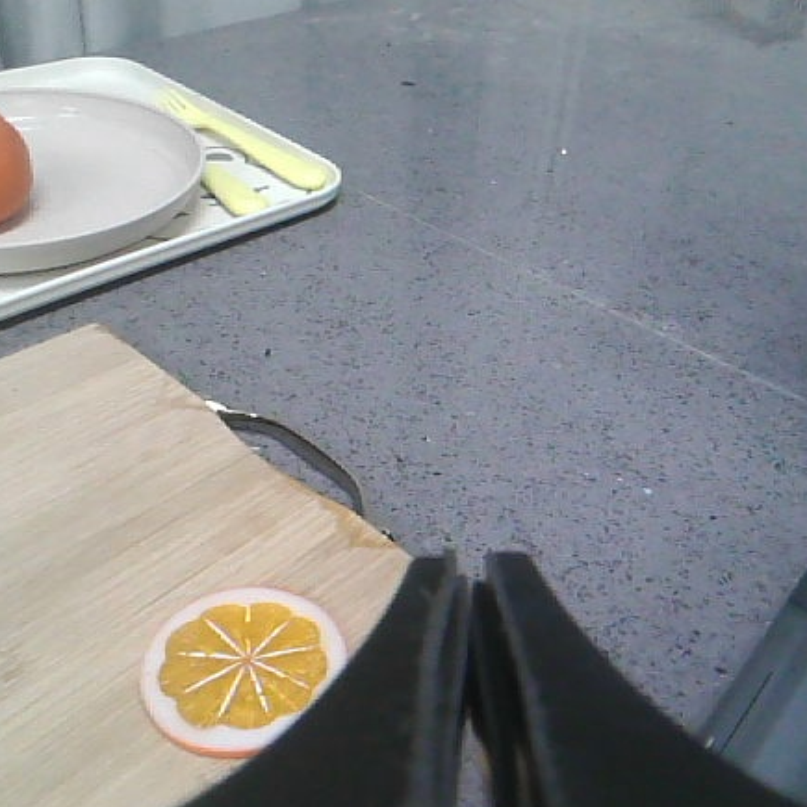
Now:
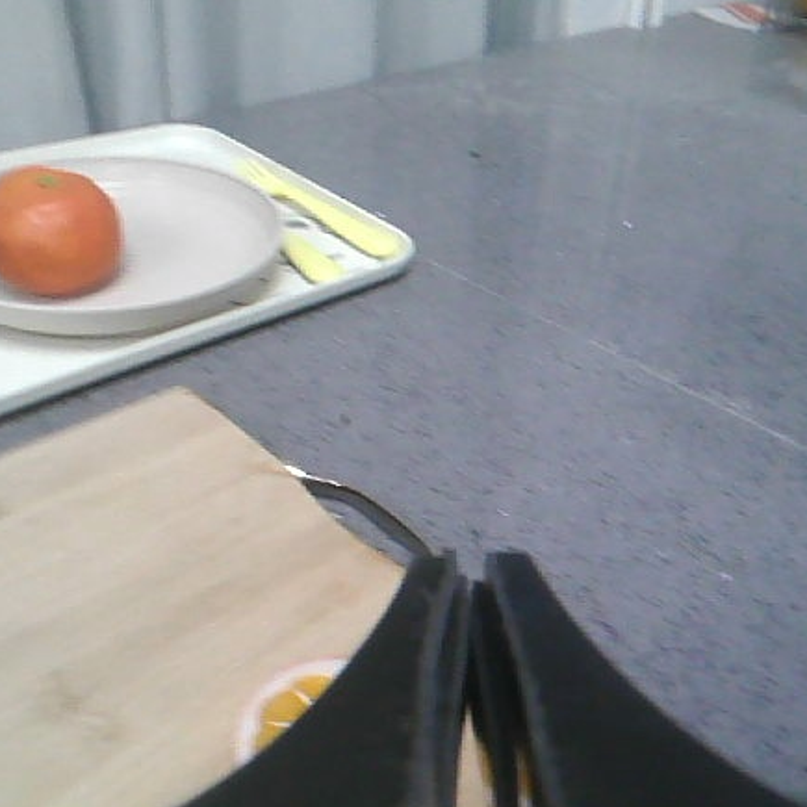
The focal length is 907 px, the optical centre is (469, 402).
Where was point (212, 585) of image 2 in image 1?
[123, 518]
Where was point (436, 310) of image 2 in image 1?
[364, 241]
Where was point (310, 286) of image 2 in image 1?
[233, 219]
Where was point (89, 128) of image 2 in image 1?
[1, 64]
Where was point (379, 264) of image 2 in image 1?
[306, 195]
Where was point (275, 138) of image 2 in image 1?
[198, 70]
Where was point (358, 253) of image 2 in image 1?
[284, 184]
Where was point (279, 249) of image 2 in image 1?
[200, 182]
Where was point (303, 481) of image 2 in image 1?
[221, 414]
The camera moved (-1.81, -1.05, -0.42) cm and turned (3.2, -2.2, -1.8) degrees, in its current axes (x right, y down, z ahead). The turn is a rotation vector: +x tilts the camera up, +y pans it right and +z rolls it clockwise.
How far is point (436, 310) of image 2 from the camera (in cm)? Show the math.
In image 1: (364, 241)
Lens distortion: small
With the camera's turn undone = (364, 241) rotated by (-3.2, 2.2, 1.8) degrees = (404, 291)
Parallax in x = 404 - 436 = -32 px
Pixels from centre = 404 - 469 = -65 px
Depth = (focal length * move right - pixels from centre * move ahead) / parallax = (907 * (-1.81) - (-65) * (-0.42)) / (-32) = (-1641.67 - 27.3) / (-32) = -1668.97 / (-32) = 52.2 cm
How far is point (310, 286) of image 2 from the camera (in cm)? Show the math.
In image 1: (233, 219)
Lens distortion: small
With the camera's turn undone = (233, 219) rotated by (-3.2, 2.2, 1.8) degrees = (277, 266)
Parallax in x = 277 - 310 = -33 px
Pixels from centre = 277 - 469 = -192 px
Depth = (focal length * move right - pixels from centre * move ahead) / parallax = (907 * (-1.81) - (-192) * (-0.42)) / (-33) = (-1641.67 - 80.64) / (-33) = -1722.31 / (-33) = 52.2 cm
